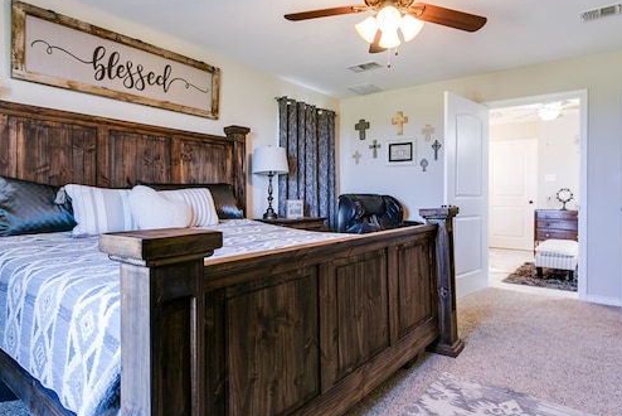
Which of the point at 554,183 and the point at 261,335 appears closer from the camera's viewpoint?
the point at 261,335

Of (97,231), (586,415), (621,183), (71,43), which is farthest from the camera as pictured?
(621,183)

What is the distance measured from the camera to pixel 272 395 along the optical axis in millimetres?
1307

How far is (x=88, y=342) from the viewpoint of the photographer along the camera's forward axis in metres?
1.08

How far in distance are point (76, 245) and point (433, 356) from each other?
2054 millimetres

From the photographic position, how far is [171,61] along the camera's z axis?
3.24 meters

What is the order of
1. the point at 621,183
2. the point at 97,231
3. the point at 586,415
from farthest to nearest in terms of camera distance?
the point at 621,183 → the point at 97,231 → the point at 586,415

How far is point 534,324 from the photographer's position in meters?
2.81

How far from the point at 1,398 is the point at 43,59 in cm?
197

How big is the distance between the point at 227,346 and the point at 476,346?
6.35ft

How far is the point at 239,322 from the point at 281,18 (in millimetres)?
2372

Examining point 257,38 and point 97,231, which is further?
point 257,38

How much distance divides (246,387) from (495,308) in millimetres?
2752

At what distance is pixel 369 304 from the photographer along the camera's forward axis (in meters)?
1.79

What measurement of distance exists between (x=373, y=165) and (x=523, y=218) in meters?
3.62

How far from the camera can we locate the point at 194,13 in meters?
2.78

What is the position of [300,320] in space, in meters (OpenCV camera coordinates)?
(-0.03, 0.41, 1.42)

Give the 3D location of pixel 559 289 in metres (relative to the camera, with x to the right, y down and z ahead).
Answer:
(2.63, 0.86, 3.84)

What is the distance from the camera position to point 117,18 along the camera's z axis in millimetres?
2904

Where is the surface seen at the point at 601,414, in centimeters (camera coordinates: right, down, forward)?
(131, 93, 165)

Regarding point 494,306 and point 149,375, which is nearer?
point 149,375

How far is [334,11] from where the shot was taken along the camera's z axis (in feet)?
6.82

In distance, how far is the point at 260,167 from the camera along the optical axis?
377 cm
